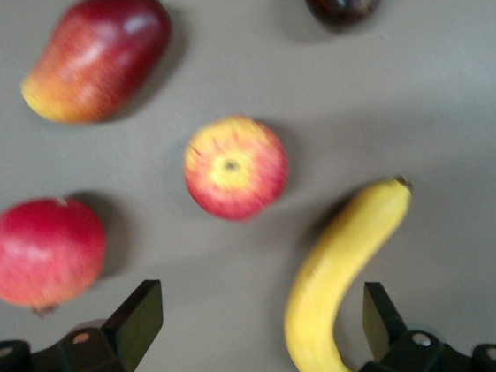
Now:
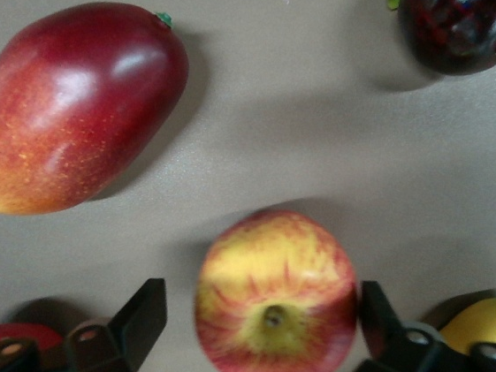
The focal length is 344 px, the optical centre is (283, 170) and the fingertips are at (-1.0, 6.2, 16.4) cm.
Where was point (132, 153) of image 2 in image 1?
[139, 82]
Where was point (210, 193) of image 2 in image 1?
[190, 115]
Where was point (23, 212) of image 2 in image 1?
[73, 118]
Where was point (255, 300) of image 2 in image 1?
[216, 154]
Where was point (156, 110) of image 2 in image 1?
[153, 53]
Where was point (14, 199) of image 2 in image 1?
[69, 106]
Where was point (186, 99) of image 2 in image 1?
[173, 50]
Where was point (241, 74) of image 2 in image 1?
[209, 35]
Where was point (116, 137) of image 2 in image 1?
[130, 69]
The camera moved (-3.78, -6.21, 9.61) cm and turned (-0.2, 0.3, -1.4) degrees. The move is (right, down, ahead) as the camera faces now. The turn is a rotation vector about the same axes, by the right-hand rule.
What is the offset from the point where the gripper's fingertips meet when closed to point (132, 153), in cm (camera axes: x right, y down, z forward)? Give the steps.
In image 1: (139, 82)
Lens distortion: small
Without the rotation = (139, 82) rotated by (0.2, -0.3, 1.4) degrees = (139, 77)
Disparity in y = 77 - 153 = -76 px
Pixels from centre = 77 - 170 = -93 px
Depth = (focal length · move down - pixels from centre · move ahead) / disparity = (344 · (-6.21) - (-93) · 9.61) / (-76) = (-2136.24 - (-893.73)) / (-76) = -1242.51 / (-76) = 16.3 cm
Right of the camera = (x - centre x) · depth / focal length = (132 - 283) · 16.3 / 344 = -7.2 cm
Down from the camera = (y - centre y) · depth / focal length = (153 - 170) · 16.3 / 344 = -0.8 cm
From the fingertips = (right, down, depth) - fingertips = (-7.2, -0.8, 16.3) - (-1.0, 6.2, 16.4) = (-6.2, -7.0, -0.1) cm
Between the fingers? no
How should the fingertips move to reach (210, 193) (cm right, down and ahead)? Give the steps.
In image 1: (190, 115)
Lens distortion: small
Without the rotation = (190, 115) rotated by (0.2, -0.3, 1.4) degrees = (189, 111)
Disparity in y = 111 - 193 = -82 px
Pixels from centre = 111 - 170 = -59 px
Depth = (focal length · move down - pixels from centre · move ahead) / disparity = (344 · (-6.21) - (-59) · 9.61) / (-82) = (-2136.24 - (-566.99)) / (-82) = -1569.25 / (-82) = 19.1 cm
Right of the camera = (x - centre x) · depth / focal length = (210 - 283) · 19.1 / 344 = -4.1 cm
Down from the camera = (y - centre y) · depth / focal length = (193 - 170) · 19.1 / 344 = 1.3 cm
From the fingertips = (right, down, depth) - fingertips = (-4.1, 1.3, 19.1) - (-1.0, 6.2, 16.4) = (-3.1, -4.9, 2.7) cm
Between the fingers? no
